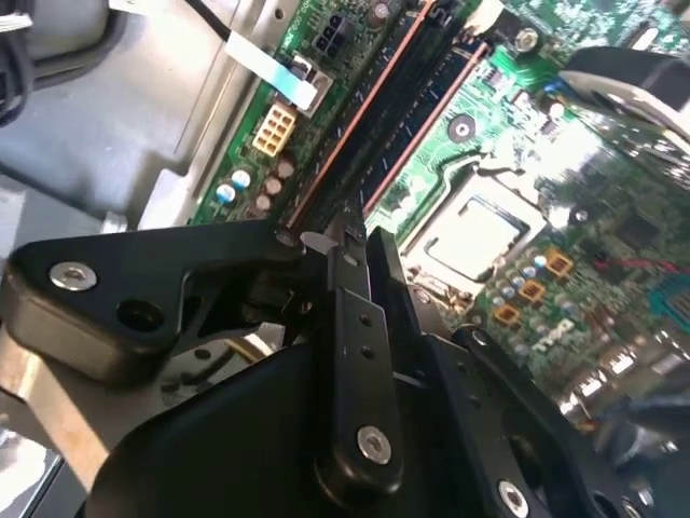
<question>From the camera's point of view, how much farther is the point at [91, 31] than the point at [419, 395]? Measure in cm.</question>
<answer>8.7 cm.</answer>
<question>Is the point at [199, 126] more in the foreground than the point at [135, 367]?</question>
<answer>No.</answer>
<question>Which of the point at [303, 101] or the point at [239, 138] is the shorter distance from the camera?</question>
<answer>The point at [303, 101].</answer>
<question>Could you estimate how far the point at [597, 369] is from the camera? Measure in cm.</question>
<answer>25.3 cm.</answer>
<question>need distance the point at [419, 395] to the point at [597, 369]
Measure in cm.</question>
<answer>21.9 cm.</answer>
